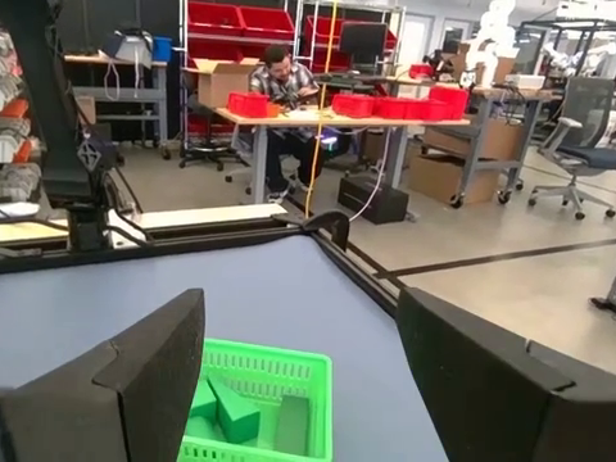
From the green tray at pixel <268, 372>, the spot where the green brick at pixel <203, 404> is lies, in the camera's frame, 5.6 centimetres left, 1.5 centimetres down and 3.6 centimetres back.
With respect to the green block at pixel <238, 412>, the fingertips show up on the right side of the frame.
Gripper direction (vertical, image) to get away from the green block at pixel <238, 412>: up.
